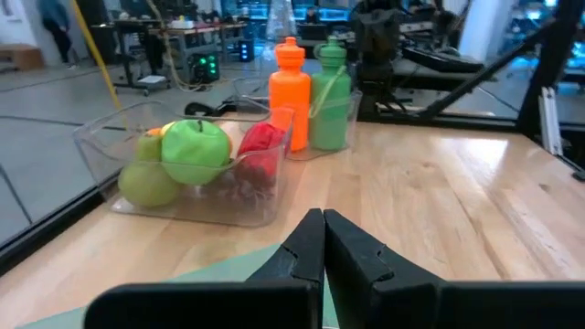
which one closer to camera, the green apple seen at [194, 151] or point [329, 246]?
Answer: Point [329, 246].
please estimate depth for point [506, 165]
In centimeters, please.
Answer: 52.3 centimeters.
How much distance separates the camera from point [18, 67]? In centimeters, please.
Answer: 473.9 centimeters.
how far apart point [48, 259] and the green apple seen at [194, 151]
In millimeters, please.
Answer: 186 millimeters.
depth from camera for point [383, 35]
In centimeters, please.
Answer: 47.3 centimeters.
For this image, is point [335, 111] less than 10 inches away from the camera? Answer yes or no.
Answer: No.
